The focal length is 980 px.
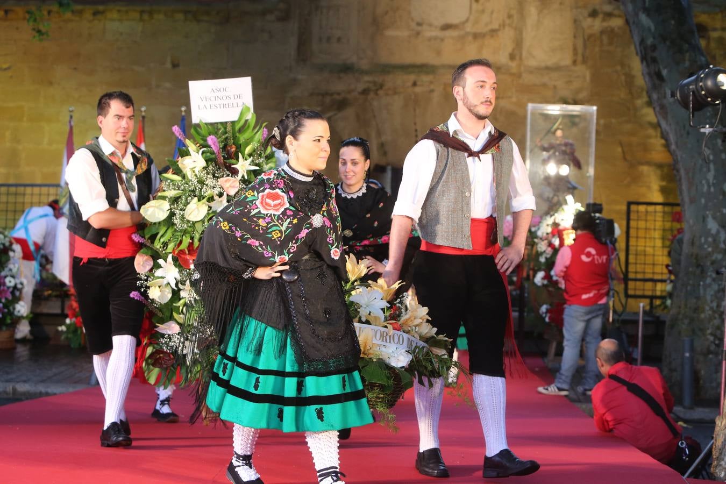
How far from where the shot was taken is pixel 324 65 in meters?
15.0

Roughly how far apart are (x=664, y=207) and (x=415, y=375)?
1098cm

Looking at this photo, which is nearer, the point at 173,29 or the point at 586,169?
the point at 586,169

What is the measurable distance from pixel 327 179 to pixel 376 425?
8.01 ft

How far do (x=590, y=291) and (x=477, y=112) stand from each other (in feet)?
13.5

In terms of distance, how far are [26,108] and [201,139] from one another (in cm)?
1076

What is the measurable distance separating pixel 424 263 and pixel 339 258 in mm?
813

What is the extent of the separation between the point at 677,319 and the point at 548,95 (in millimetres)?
7111

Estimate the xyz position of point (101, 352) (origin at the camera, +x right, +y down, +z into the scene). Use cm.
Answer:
(-140, 59, 521)

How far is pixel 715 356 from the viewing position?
26.3 ft

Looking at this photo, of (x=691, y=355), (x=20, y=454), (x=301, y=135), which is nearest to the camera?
(x=301, y=135)

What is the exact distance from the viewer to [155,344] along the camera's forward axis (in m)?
5.54

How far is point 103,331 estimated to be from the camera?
17.1 ft

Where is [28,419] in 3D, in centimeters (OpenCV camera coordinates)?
(-200, 106, 584)

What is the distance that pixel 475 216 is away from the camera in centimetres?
439

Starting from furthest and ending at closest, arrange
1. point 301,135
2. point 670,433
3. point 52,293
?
point 52,293 → point 670,433 → point 301,135

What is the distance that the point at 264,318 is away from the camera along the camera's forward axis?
12.2 ft

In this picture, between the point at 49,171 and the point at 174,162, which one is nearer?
the point at 174,162

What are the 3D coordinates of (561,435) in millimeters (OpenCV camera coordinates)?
(1185, 1159, 5844)

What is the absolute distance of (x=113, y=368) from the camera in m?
4.97

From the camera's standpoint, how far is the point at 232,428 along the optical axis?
5762 mm

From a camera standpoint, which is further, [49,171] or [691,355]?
[49,171]

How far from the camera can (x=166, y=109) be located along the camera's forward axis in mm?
15039
